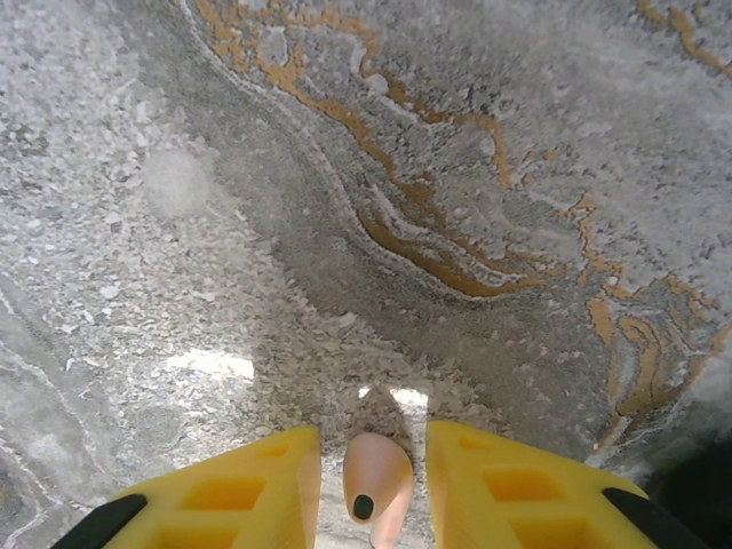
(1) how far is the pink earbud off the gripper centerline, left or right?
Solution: Right: 0.1 cm
